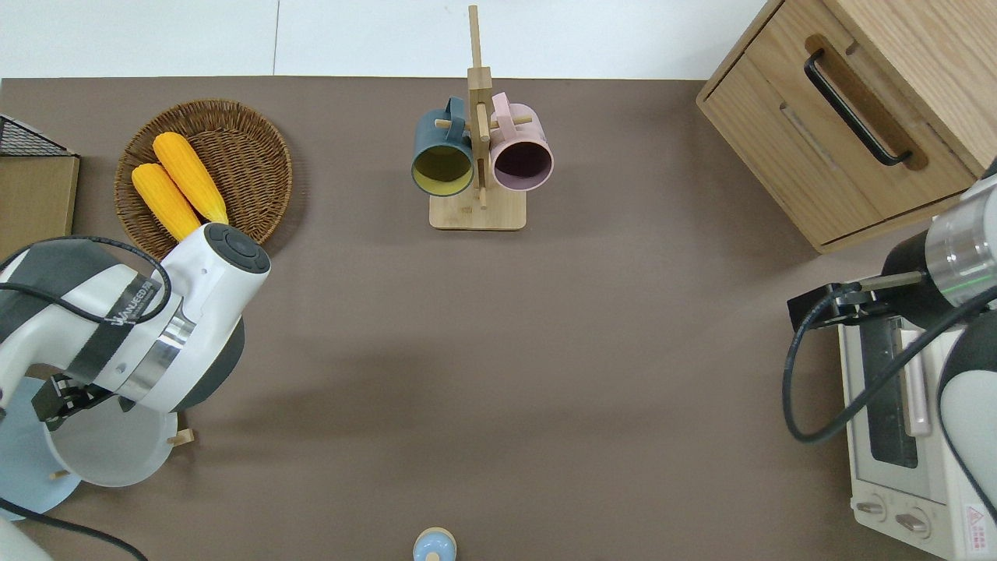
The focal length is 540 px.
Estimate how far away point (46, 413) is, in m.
0.572
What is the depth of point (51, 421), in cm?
60.8
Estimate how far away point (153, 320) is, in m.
0.443
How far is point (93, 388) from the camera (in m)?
0.589
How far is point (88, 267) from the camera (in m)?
0.424
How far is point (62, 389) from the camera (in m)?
0.563
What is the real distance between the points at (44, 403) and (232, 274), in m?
0.297
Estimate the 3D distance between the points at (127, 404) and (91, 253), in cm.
34.7
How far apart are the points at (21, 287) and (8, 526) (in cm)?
16.2
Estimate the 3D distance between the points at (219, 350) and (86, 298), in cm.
10.4
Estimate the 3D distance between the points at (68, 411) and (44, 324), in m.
0.269
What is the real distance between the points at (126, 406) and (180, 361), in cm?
33.2
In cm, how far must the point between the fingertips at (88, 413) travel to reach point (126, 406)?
3.9
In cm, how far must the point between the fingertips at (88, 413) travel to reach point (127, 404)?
4.0
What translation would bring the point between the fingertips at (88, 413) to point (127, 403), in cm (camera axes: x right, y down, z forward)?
2.8, -0.5, 2.8
